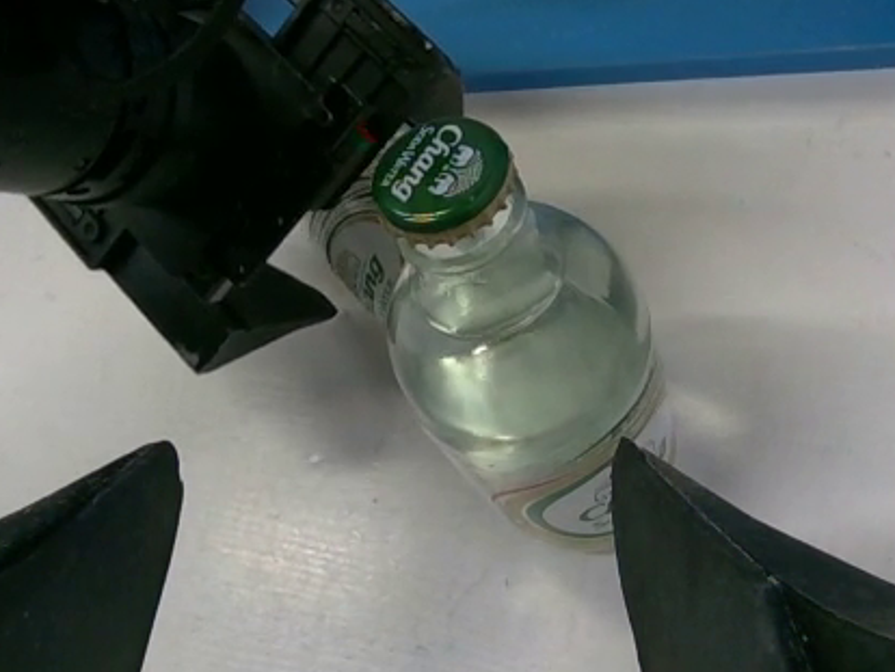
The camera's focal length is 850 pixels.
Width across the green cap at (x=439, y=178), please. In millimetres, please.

approx. 27 mm

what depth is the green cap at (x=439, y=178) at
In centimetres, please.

approx. 16.1 cm

